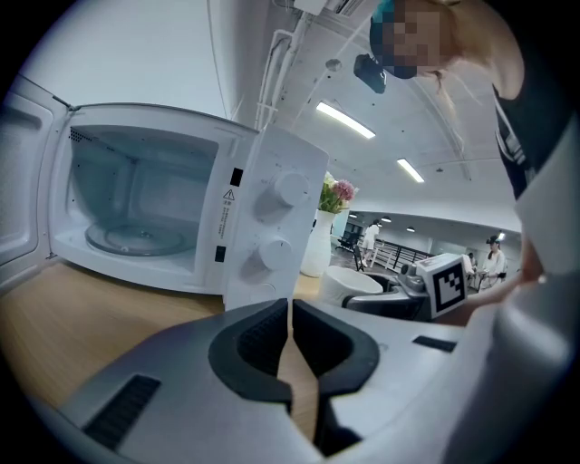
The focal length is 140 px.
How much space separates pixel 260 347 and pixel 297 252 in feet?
0.42

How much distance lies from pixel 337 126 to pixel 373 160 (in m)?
1.95

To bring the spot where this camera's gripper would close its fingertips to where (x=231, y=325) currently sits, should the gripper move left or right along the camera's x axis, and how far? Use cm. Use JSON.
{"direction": "left", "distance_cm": 3.8}

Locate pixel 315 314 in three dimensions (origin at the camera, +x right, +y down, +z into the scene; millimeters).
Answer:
(17, 53, 78)

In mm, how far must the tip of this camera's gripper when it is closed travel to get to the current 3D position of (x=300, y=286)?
236

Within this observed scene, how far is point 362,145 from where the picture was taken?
3539 mm

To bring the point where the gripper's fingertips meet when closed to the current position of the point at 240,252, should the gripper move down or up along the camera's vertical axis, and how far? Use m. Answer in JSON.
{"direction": "up", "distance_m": 0.029}

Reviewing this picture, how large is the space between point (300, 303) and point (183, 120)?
0.777ft

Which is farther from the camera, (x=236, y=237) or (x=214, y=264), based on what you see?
(x=214, y=264)

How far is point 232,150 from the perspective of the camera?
152mm

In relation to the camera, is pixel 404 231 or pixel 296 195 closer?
pixel 296 195

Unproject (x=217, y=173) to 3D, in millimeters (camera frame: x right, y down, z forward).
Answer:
(-87, -72, 151)

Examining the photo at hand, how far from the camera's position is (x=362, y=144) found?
3514 mm

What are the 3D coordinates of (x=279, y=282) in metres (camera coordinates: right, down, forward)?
(-0.012, 0.070, 0.182)

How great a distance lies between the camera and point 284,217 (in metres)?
0.17

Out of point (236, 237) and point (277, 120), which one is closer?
point (236, 237)

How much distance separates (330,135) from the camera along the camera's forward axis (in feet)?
11.76

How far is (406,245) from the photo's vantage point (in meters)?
4.37

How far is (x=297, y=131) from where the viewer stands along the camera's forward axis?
3.83 metres

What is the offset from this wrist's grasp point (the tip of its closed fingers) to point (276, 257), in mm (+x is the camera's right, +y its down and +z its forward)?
(-21, -23, 44)

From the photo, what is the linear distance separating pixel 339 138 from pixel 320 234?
4.53 metres

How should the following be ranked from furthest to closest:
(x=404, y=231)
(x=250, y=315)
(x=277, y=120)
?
(x=404, y=231) > (x=277, y=120) > (x=250, y=315)

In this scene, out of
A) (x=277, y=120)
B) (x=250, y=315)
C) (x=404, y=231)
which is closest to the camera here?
(x=250, y=315)

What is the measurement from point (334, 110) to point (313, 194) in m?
2.67

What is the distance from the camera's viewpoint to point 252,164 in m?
0.14

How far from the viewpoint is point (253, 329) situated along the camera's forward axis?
6.3 cm

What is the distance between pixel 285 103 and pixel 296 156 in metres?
4.09
